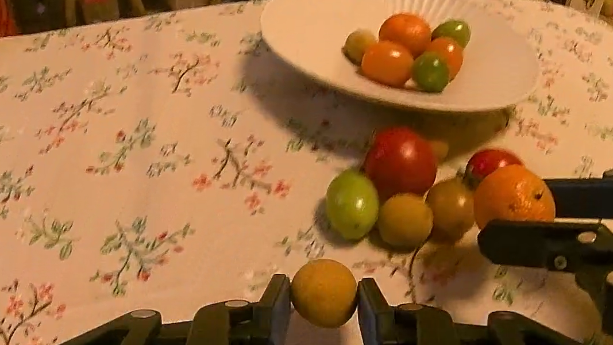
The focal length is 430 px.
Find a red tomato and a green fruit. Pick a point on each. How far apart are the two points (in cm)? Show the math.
Red tomato: at (400, 161), depth ≈ 21.7 cm
Green fruit: at (351, 203), depth ≈ 20.5 cm
Gap in the image plane ≈ 3.3 cm
Depth gap = 21.7 - 20.5 = 1.2 cm
Straight-line distance = √(gap in the image plane² + depth gap²) = √(3.3² + 1.2²) = 3.5 cm
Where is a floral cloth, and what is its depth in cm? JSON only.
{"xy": [77, 152], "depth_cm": 24.0}
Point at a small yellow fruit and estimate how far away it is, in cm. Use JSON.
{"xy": [323, 292], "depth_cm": 14.0}
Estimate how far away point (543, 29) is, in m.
0.42
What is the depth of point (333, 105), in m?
0.29
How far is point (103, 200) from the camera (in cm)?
21.7
